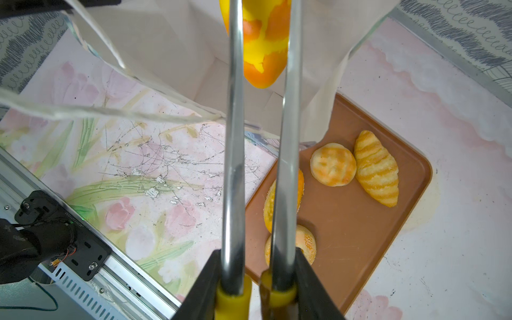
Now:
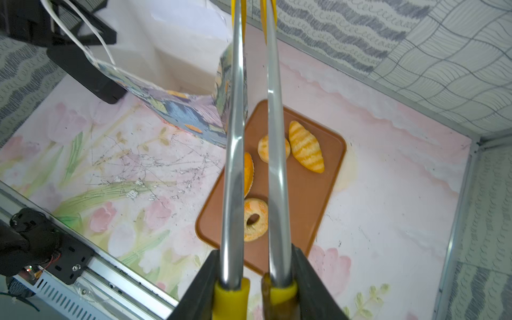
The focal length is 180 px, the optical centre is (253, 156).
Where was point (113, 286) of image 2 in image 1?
[131, 289]
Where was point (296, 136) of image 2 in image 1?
[368, 154]
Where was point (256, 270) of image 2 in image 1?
hidden
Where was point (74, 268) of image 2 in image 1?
[91, 266]
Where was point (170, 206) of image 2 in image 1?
[195, 214]
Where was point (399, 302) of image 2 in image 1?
out of view
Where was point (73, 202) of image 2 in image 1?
[87, 191]
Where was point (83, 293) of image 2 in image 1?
[101, 291]
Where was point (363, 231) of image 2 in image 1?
[425, 283]
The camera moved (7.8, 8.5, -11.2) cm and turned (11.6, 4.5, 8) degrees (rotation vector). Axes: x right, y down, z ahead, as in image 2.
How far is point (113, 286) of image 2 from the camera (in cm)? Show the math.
Match in image 1: (131, 289)
Lens distortion: small, but non-square pixels can throw off triangulation
Depth ≈ 40.0 cm
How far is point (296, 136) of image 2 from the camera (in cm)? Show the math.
Match in image 1: (368, 154)
Lens distortion: small
Without the rotation = (368, 154) rotated by (-11.6, -4.5, -8) degrees = (351, 175)
Disparity in x = 351 - 296 = 55 px
Pixels from centre = 351 - 253 = 98 px
Depth = (focal length · move right - pixels from centre · move ahead) / disparity = (180 · 7.8 - 98 · (-11.2)) / 55 = (1404 - (-1097.6)) / 55 = 2501.6 / 55 = 45.5 cm
